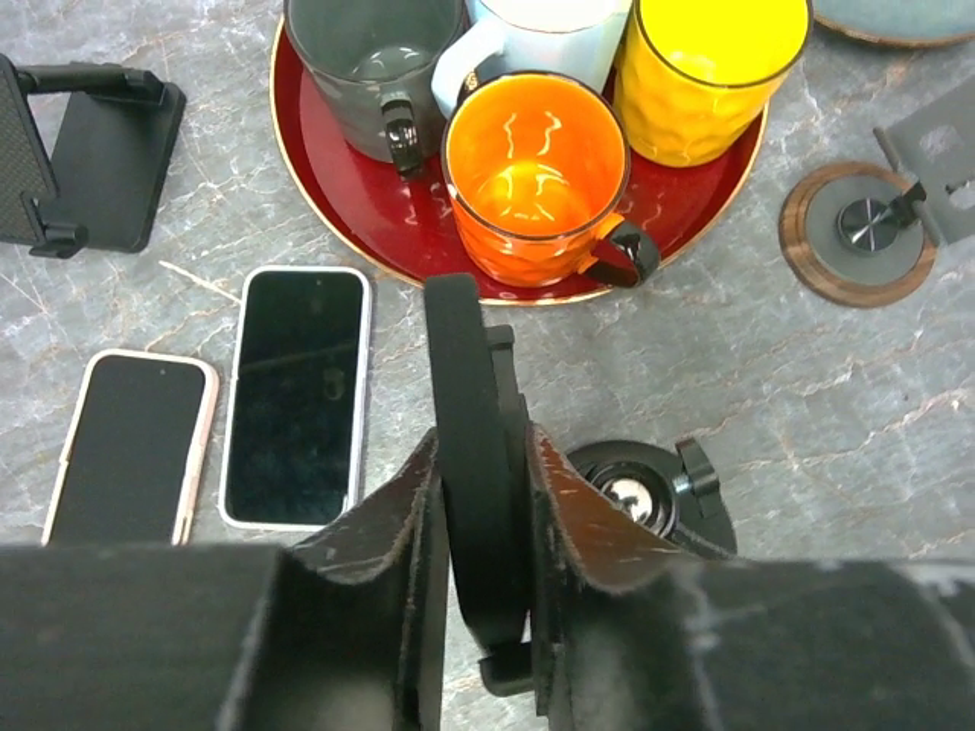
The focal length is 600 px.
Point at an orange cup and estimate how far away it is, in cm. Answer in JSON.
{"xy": [537, 151], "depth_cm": 34.3}
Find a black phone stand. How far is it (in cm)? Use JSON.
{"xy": [89, 197], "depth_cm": 36.7}
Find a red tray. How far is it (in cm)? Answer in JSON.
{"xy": [398, 221], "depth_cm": 36.3}
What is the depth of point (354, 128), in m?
0.33
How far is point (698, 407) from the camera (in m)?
0.34
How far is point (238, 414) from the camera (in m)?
0.34
